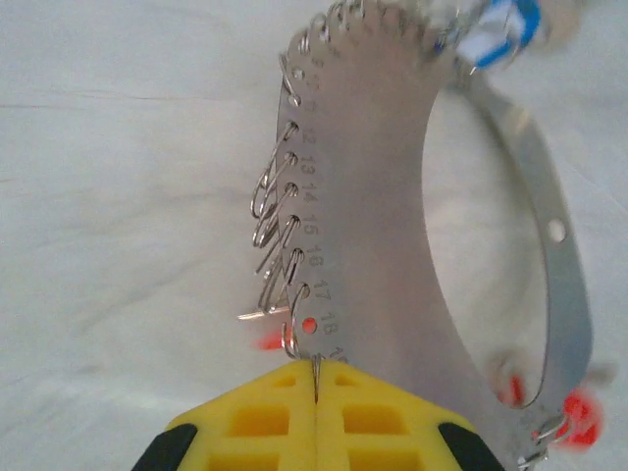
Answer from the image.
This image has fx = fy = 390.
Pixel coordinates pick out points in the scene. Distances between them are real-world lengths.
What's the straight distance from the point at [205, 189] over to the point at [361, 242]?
Around 6.8 centimeters, point to point.
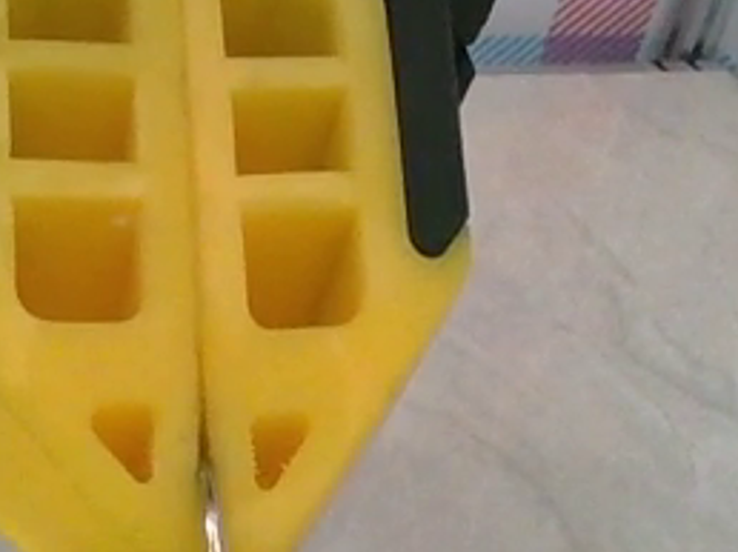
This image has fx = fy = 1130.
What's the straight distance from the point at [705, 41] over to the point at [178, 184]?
Around 87.4 centimeters, point to point.
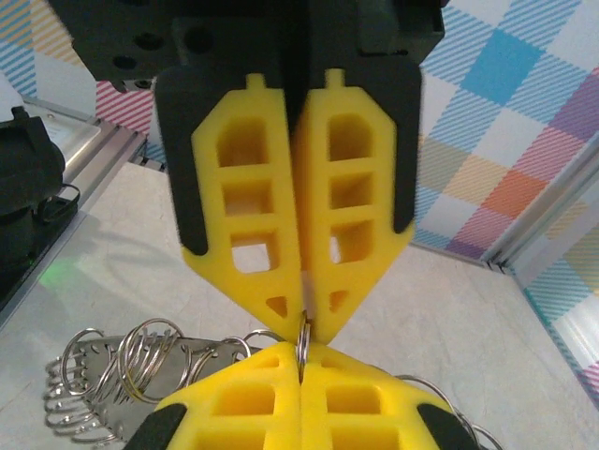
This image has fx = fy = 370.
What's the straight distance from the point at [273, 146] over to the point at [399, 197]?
Around 3.1 centimeters, point to point.
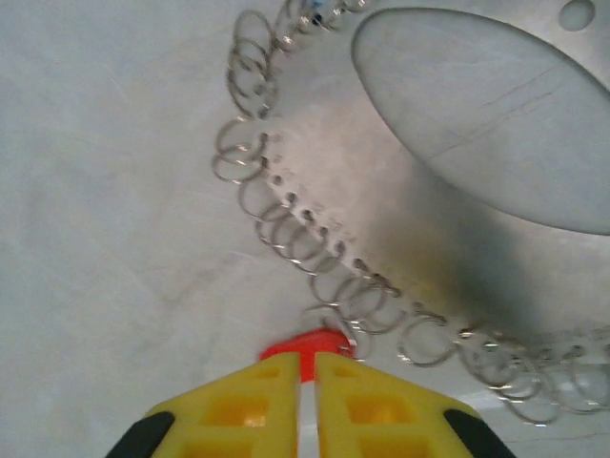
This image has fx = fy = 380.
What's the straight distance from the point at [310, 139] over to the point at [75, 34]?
Around 13.8 centimeters, point to point.
